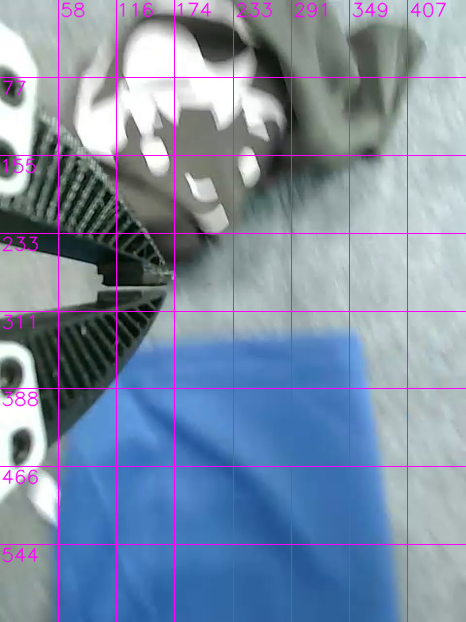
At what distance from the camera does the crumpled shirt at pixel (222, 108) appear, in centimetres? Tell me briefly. Somewhere near 19.1cm.
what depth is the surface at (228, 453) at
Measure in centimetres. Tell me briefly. I'd say 21.2cm.
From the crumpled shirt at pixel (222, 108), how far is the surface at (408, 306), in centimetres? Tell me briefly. Around 13.1cm.
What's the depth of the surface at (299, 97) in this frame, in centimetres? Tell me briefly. It's 18.5cm away.
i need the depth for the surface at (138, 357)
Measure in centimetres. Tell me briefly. I'd estimate 22.2cm.
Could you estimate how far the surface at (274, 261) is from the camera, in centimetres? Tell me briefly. I'd estimate 23.1cm.
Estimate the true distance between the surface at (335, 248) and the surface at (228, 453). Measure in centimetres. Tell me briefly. Around 11.6cm, point to point.
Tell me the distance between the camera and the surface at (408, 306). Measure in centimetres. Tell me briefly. That's 22.5cm.
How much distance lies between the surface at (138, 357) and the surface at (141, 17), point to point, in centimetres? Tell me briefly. Straight line: 15.7cm.
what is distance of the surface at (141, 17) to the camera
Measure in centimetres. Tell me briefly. Estimated at 19.9cm.
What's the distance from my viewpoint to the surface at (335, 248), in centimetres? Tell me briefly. 23.1cm or so.
